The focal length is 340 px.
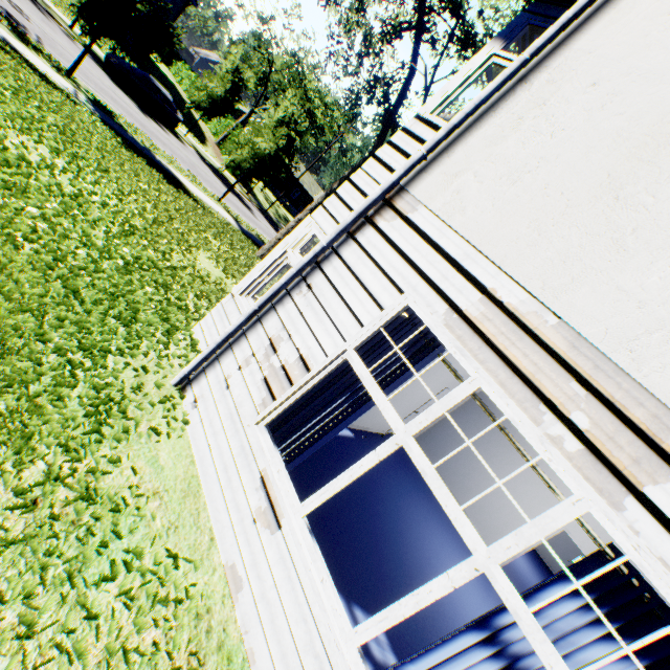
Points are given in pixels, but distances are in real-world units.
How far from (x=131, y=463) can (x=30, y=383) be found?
1011 millimetres

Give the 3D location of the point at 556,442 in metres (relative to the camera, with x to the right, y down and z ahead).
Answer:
(1.43, 0.69, 2.16)

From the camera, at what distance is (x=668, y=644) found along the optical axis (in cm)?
186

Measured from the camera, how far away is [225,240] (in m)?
13.3

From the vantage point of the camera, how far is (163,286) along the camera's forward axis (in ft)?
18.0

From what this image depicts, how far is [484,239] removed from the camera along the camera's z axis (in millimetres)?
2828

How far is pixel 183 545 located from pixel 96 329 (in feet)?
7.85

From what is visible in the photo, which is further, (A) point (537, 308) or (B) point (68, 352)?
(B) point (68, 352)

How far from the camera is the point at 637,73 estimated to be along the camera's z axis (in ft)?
8.68

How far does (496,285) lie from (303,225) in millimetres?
2944

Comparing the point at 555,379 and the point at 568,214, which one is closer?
the point at 555,379

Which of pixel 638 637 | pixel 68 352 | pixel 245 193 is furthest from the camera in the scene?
pixel 245 193

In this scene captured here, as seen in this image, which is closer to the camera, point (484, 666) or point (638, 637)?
point (638, 637)

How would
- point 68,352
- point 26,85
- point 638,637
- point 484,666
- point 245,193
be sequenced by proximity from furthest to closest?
point 245,193 > point 26,85 > point 68,352 > point 484,666 > point 638,637

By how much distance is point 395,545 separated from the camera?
230 inches

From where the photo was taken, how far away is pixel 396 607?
7.68 feet

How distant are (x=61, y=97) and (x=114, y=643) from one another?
599 inches

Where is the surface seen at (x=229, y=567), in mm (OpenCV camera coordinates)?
(-947, 2097, 3016)

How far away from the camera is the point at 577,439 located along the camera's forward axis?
83.4 inches

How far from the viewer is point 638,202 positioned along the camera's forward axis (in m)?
2.37

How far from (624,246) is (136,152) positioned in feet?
55.2

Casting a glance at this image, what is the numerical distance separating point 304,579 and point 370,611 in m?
2.25

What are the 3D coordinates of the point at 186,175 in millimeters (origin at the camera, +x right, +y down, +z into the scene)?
(-7980, -8600, 18047)
